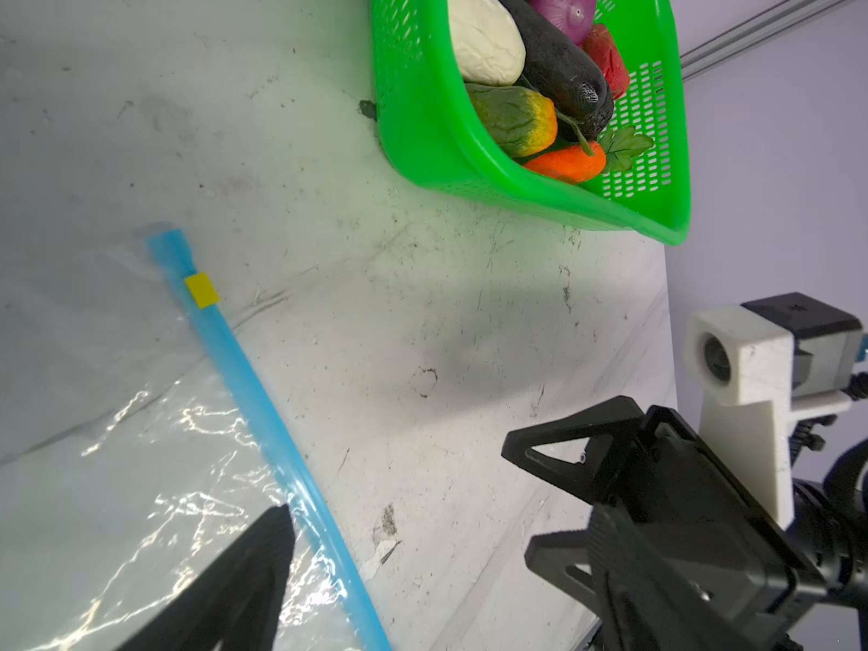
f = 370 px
If I slice the image with a vertical cut through the gripper, which piece, left or right, would contain the purple onion near [571, 25]?
=> Right
With y pointing up, when moving the mouse from the purple onion near [571, 25] to the carrot near [568, 164], is the vertical offset negative or positive?
=> Negative
